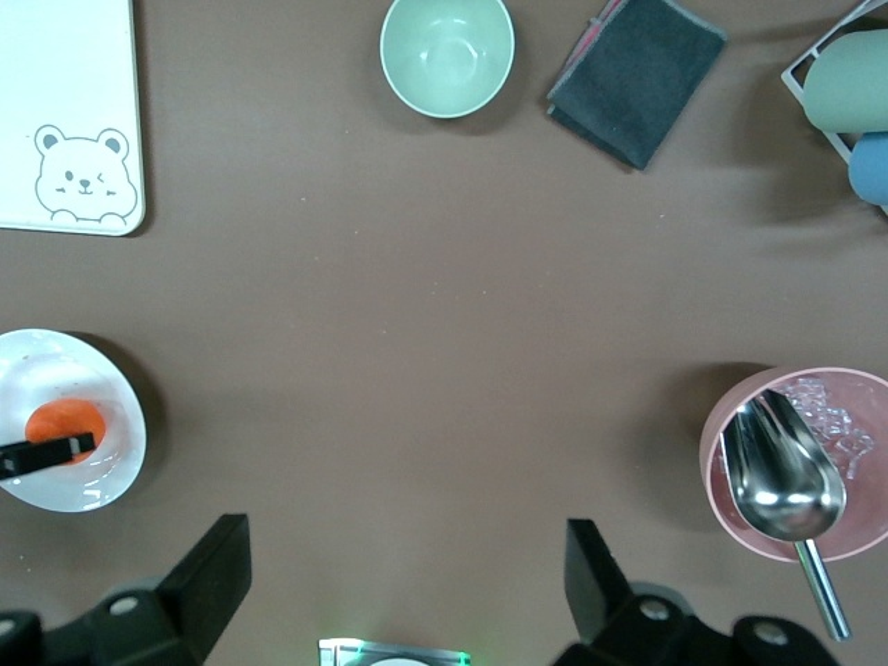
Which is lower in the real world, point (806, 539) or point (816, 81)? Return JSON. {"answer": "point (816, 81)"}
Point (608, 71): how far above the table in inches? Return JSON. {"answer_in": 0.6}
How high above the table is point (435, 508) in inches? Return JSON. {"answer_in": 0.0}
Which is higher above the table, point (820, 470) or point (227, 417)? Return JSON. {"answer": "point (820, 470)"}
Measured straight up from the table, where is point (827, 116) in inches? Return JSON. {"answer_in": 2.3}
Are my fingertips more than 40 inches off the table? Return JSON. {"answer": false}
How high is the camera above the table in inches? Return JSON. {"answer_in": 22.6}
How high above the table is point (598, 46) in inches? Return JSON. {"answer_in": 0.6}
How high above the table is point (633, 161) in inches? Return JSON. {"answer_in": 0.6}
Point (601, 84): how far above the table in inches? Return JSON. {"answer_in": 0.7}
